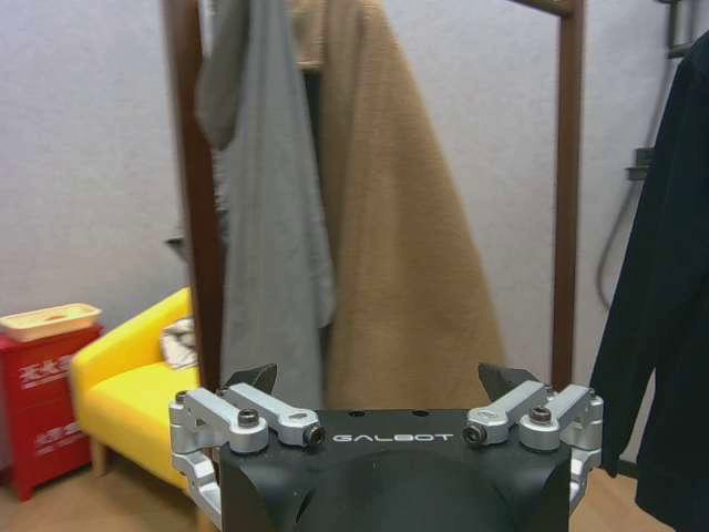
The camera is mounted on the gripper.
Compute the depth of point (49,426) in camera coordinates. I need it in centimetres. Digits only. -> 153.8
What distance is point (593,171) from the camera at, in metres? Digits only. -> 1.414
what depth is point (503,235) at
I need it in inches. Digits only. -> 61.0
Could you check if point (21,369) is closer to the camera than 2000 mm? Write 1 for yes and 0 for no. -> 1
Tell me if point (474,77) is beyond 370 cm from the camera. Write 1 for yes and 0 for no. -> 0
